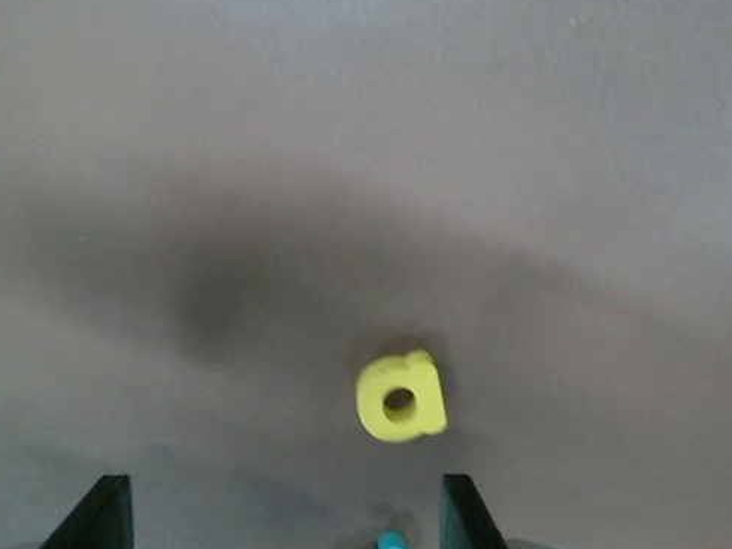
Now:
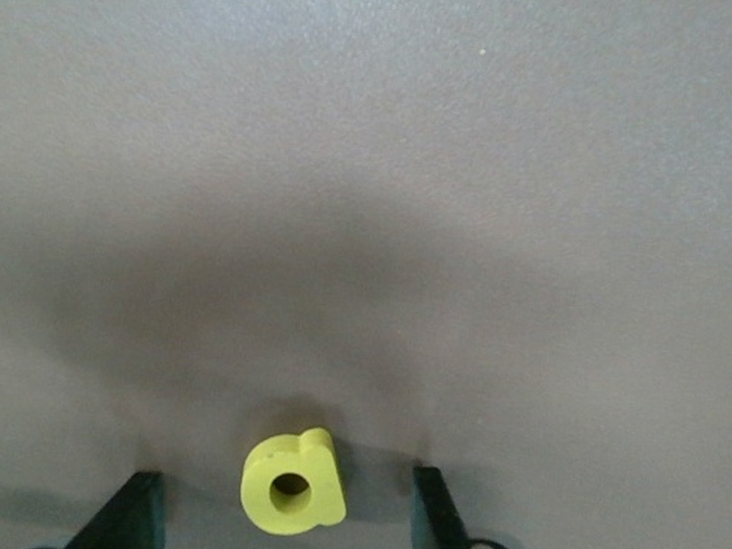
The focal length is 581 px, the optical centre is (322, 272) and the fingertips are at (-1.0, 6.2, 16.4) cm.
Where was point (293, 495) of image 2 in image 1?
[403, 406]
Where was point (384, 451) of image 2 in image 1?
[478, 370]
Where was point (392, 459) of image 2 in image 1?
[485, 377]
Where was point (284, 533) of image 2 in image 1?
[393, 440]
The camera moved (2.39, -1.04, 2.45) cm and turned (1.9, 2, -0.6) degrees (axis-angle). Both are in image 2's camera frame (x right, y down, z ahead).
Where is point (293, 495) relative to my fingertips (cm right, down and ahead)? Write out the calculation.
Match in image 1: (403, 406)
Lens distortion: small
Corrected for the turn = (403, 406) rotated by (-1.9, -2, 0.6) degrees = (381, 427)
Shift in x = 381 - 293 = 88 px
Pixels from centre = 381 - 322 = 59 px
Depth = (focal length · move right - pixels from centre · move ahead) / shift = (581 · 2.39 - 59 · 2.45) / 88 = (1388.59 - 144.55) / 88 = 1244.04 / 88 = 14.1 cm
Right of the camera = (x - centre x) · depth / focal length = (293 - 322) · 14.1 / 581 = -0.7 cm
Down from the camera = (y - centre y) · depth / focal length = (495 - 272) · 14.1 / 581 = 5.4 cm
Offset = (right, down, depth) - fingertips = (-0.7, 5.4, 14.1) - (-1.0, 6.2, 16.4) = (0.3, -0.8, -2.3) cm
Would closing now pinch that exact spot? yes
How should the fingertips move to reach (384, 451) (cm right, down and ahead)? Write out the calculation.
Match in image 1: (478, 370)
Lens distortion: small
Corrected for the turn = (478, 370) rotated by (-1.9, -2, 0.6) degrees = (456, 391)
Shift in x = 456 - 384 = 72 px
Pixels from centre = 456 - 322 = 134 px
Depth = (focal length · move right - pixels from centre · move ahead) / shift = (581 · 2.39 - 134 · 2.45) / 72 = (1388.59 - 328.3) / 72 = 1060.29 / 72 = 14.7 cm
Right of the camera = (x - centre x) · depth / focal length = (384 - 322) · 14.7 / 581 = 1.6 cm
Down from the camera = (y - centre y) · depth / focal length = (451 - 272) · 14.7 / 581 = 4.5 cm
Offset = (right, down, depth) - fingertips = (1.6, 4.5, 14.7) - (-1.0, 6.2, 16.4) = (2.6, -1.7, -1.7) cm
Would closing now pinch that exact spot? maybe
